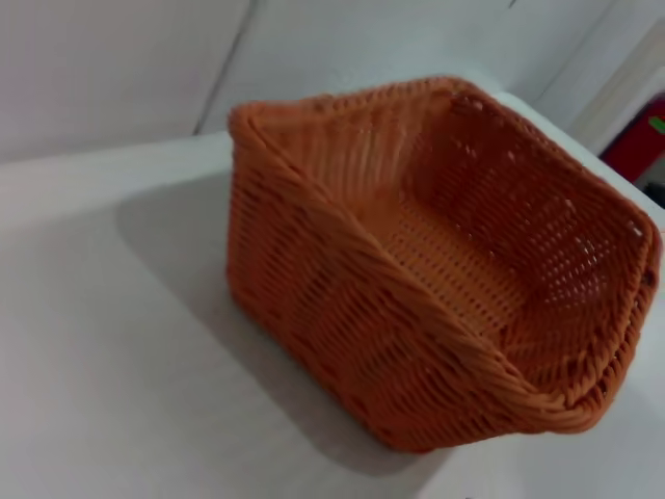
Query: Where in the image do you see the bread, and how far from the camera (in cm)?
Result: not in frame
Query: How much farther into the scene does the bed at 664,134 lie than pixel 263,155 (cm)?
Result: no bed visible
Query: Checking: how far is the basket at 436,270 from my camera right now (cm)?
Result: 42.7
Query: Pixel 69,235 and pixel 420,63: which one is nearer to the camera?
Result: pixel 69,235
